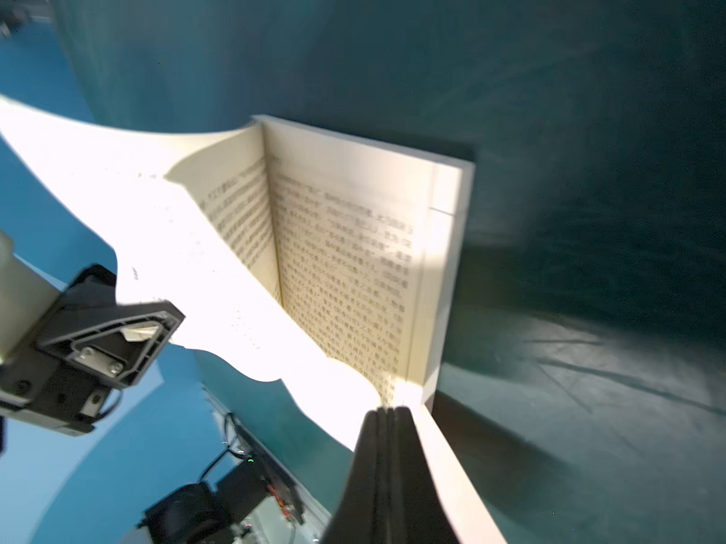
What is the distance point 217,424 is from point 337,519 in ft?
2.598

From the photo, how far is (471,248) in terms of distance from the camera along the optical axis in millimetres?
108

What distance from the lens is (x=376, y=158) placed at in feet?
0.392

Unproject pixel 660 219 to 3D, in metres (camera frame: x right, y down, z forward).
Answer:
(0.072, -0.012, 0.070)

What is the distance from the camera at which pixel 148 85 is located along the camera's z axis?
0.934 feet

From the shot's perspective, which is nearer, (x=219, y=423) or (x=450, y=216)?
(x=450, y=216)

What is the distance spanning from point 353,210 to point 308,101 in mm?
52

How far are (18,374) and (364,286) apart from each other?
0.706 feet

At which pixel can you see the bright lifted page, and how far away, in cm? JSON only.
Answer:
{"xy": [129, 189], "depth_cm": 11.8}

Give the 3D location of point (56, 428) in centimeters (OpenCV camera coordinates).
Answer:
(-20.5, 9.8, 21.6)

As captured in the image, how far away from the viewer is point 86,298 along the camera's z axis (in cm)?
21.1

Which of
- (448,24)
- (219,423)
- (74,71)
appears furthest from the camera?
(219,423)

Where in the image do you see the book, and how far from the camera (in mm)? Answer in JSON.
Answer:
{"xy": [351, 264], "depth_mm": 152}

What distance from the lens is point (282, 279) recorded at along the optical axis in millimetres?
207

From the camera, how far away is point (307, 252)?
0.576ft

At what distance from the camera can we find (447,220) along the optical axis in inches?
4.25

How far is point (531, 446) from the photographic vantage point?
119 millimetres

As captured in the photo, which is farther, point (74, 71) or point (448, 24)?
point (74, 71)

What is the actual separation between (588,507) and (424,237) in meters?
0.110
